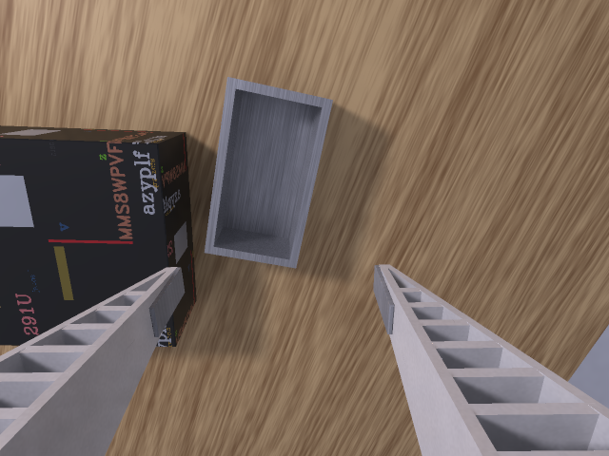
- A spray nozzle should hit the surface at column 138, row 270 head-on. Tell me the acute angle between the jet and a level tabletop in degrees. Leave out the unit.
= 90
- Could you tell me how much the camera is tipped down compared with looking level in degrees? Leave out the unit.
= 70
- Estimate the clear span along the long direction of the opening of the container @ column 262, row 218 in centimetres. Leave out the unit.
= 12.4
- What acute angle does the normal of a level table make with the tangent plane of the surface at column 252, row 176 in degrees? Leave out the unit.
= 90
